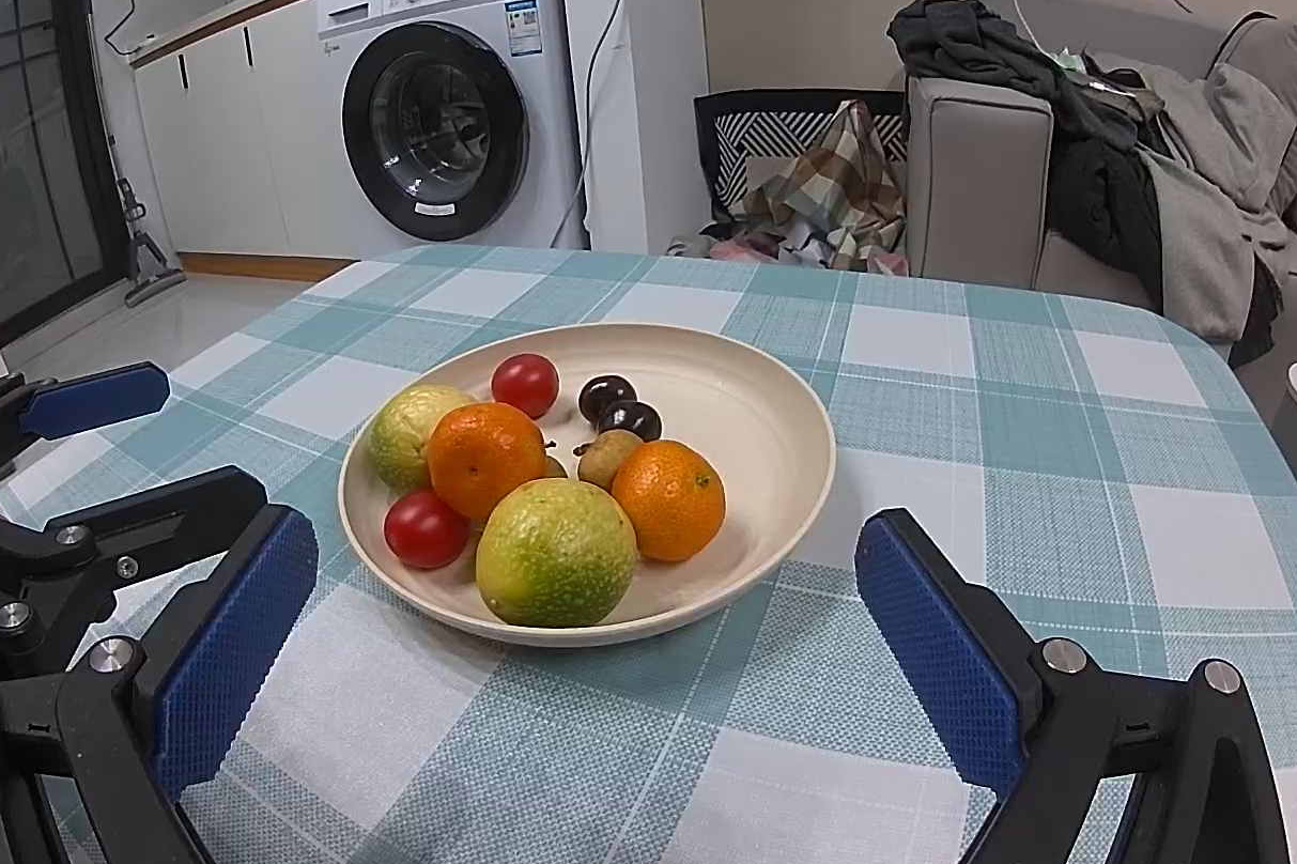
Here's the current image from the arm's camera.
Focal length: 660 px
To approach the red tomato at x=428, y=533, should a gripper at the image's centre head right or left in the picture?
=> left
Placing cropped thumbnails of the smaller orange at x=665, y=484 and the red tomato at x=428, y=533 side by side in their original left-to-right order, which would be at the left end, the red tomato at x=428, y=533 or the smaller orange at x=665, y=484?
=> the red tomato
